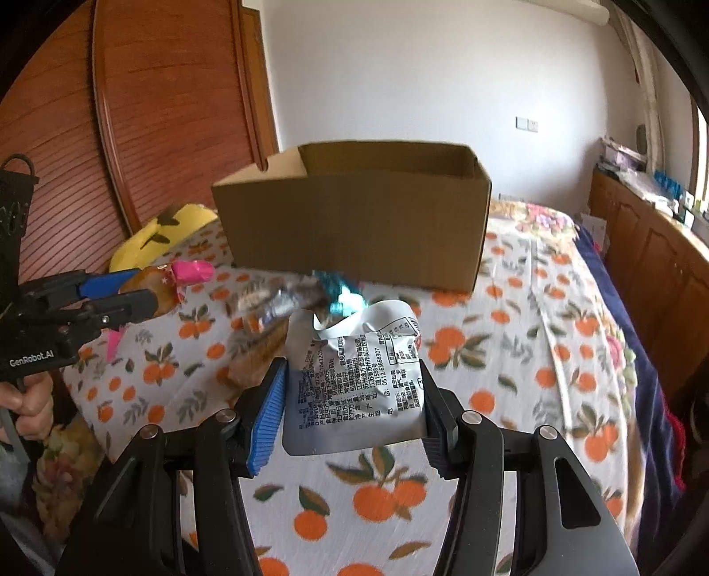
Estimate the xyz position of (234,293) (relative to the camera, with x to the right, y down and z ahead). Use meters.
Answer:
(-0.137, -0.001, 0.312)

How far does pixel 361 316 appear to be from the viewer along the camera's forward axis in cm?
11.6

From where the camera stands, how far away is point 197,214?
2.114 feet

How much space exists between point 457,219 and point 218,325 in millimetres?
261

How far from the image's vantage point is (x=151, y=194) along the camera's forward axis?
681mm

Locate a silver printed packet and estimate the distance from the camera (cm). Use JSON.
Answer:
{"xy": [355, 381], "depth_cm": 9.3}

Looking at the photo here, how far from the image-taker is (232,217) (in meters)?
0.300

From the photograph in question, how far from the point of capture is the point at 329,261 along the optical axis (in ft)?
0.983

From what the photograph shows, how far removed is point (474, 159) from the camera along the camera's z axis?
290 millimetres

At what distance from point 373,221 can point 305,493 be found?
0.229 metres

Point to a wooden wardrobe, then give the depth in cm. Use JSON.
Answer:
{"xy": [155, 111], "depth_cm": 58.3}

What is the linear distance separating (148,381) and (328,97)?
6.939ft

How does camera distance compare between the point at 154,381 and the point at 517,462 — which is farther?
the point at 154,381

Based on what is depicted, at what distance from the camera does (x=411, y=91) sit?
4.766 ft

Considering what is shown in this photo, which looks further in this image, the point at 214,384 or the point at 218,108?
the point at 218,108

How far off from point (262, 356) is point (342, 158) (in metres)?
0.371

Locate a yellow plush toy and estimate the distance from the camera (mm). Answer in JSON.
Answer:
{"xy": [169, 231], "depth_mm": 620}

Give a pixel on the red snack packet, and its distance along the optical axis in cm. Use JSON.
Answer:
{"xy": [169, 284], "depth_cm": 14.6}

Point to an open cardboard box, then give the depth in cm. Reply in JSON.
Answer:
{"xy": [355, 222], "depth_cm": 25.6}

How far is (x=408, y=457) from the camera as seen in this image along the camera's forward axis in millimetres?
151

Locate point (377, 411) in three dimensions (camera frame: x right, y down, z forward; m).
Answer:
(0.010, 0.040, 0.086)

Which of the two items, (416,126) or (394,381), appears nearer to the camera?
(394,381)
